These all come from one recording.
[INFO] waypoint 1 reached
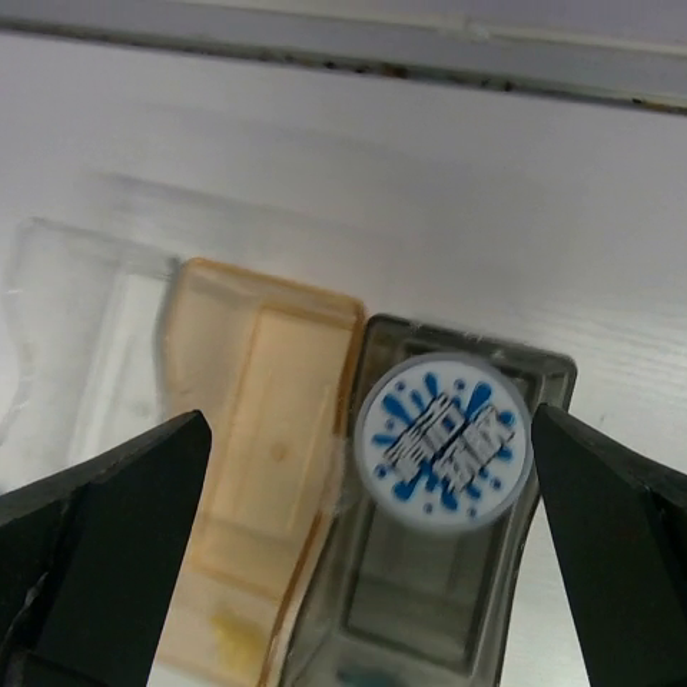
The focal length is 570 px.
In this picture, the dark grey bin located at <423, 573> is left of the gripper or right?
Right
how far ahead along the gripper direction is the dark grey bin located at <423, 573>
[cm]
0.9 cm
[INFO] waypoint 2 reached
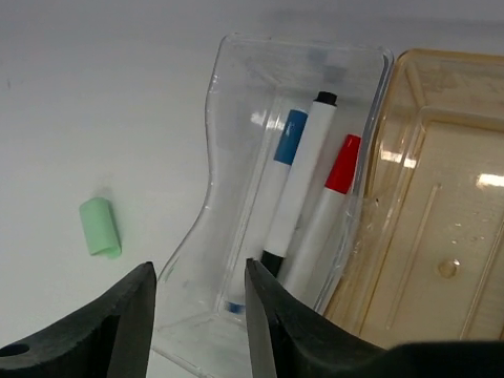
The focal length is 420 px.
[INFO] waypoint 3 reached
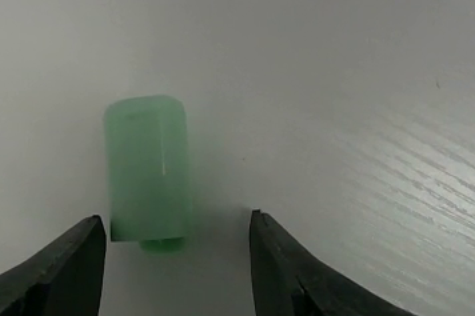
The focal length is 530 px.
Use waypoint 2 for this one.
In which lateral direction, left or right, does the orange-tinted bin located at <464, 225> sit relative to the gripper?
Right
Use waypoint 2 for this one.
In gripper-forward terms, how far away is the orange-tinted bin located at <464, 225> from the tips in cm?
4.2 cm
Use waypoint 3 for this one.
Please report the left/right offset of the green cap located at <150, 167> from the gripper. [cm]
Left 0.6 cm
